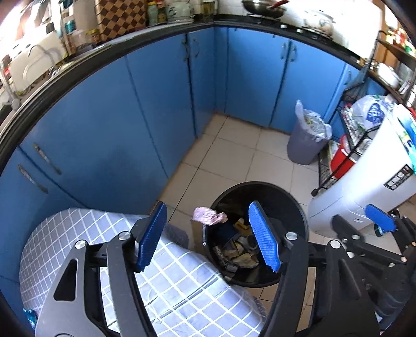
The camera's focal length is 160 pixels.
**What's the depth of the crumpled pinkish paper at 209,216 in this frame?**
around 269 mm

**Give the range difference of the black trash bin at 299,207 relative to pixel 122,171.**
around -215 mm

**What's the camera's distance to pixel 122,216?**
around 218 mm

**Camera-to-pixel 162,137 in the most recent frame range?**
around 689 mm

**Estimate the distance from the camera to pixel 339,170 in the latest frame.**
around 623 mm

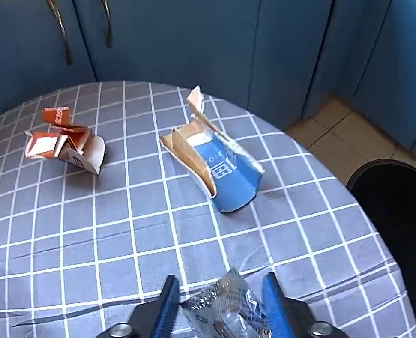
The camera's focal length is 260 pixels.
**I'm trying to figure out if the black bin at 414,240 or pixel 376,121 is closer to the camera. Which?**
the black bin at 414,240

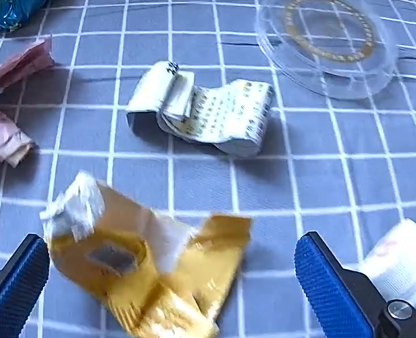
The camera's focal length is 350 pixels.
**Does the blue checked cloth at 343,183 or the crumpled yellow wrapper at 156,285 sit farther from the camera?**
the blue checked cloth

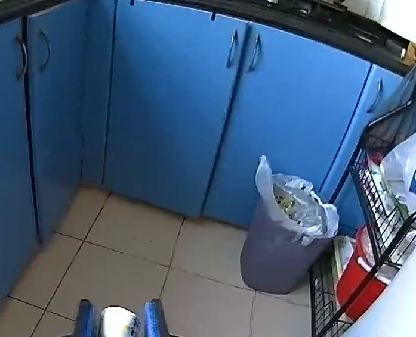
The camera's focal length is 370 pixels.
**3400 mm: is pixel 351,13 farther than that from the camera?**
no

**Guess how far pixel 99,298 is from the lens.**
around 967 mm

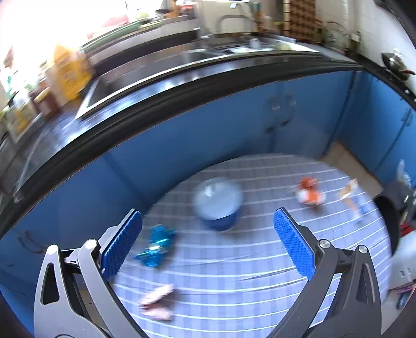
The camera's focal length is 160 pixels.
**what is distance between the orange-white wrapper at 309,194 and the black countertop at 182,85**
around 283 mm

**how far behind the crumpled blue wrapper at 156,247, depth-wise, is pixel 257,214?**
around 35 mm

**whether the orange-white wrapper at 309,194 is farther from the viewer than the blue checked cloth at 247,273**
yes

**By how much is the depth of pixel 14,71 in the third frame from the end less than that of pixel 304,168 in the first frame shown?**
826 mm

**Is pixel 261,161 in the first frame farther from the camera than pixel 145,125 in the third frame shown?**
yes

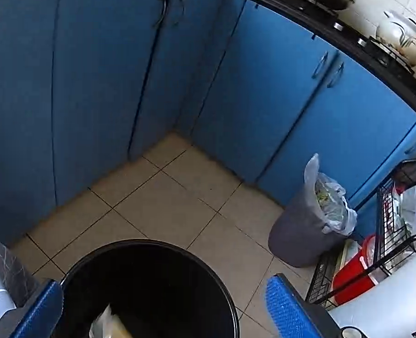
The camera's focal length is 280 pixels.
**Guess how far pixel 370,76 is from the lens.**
around 816 mm

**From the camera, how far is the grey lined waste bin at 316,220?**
around 897 mm

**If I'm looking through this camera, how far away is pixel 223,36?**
around 997 mm

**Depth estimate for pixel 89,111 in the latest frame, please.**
around 690 mm

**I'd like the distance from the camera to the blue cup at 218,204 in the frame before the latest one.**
around 234 mm

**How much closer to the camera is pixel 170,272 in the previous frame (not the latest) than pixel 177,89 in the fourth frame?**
846 mm

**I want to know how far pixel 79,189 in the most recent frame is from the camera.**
around 872 mm

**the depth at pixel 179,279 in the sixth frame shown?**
around 366 mm

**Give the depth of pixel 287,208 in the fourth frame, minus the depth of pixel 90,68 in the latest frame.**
436 mm

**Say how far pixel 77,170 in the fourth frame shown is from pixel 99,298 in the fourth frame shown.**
around 463 mm

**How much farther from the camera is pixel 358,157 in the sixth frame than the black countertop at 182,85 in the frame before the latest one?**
734 mm

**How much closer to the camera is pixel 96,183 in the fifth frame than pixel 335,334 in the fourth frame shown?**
651 mm

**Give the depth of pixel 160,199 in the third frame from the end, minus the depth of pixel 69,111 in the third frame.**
1144 mm

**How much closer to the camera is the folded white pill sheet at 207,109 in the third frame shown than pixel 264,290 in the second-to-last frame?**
30 mm

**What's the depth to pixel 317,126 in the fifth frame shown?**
around 603 mm

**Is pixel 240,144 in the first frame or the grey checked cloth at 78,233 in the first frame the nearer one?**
the grey checked cloth at 78,233 in the first frame

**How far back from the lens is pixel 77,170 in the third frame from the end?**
around 1209 mm

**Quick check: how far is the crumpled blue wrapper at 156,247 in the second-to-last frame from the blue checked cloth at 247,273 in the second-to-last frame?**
around 152 mm

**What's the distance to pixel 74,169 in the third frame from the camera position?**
around 145 mm

